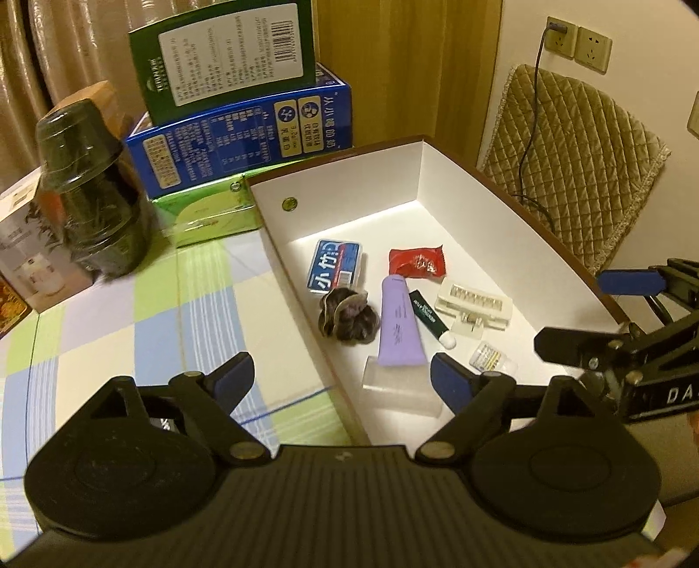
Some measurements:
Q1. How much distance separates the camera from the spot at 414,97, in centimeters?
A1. 64.9

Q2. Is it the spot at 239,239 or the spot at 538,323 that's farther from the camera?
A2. spot at 239,239

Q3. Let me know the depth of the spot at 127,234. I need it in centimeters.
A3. 37.5

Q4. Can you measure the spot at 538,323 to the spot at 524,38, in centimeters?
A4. 71.3

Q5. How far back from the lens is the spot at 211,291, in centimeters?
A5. 39.5

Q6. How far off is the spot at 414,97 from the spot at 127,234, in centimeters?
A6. 64.0

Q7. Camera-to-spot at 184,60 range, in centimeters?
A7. 26.3

